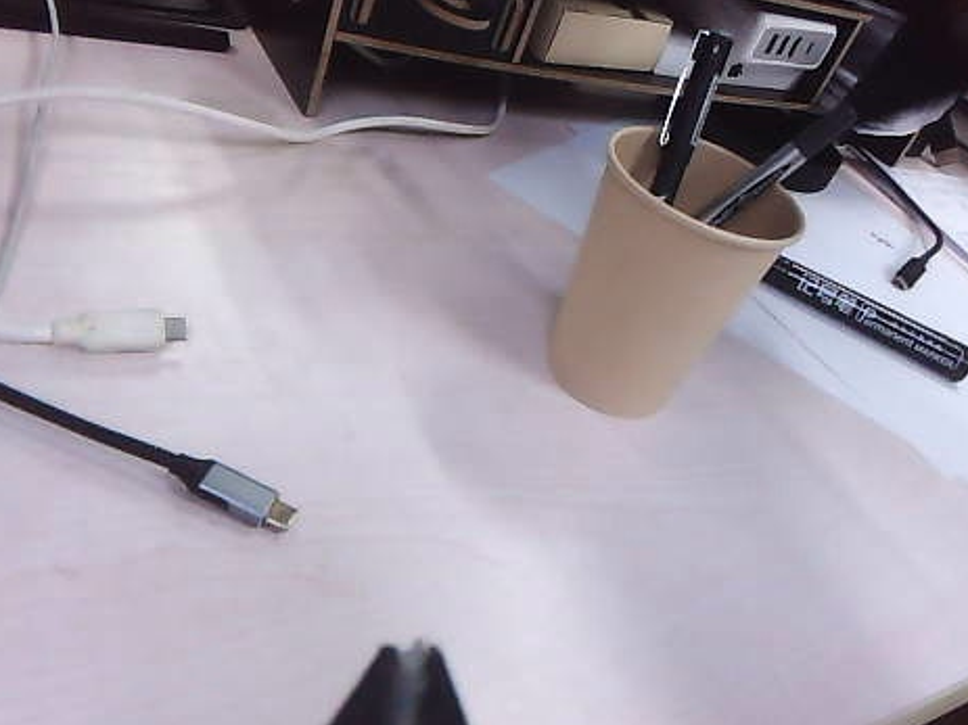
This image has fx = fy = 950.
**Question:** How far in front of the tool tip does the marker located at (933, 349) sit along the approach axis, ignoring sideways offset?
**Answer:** roughly 344 millimetres

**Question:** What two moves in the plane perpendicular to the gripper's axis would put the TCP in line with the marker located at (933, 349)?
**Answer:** 220 millimetres to the right; 175 millimetres down

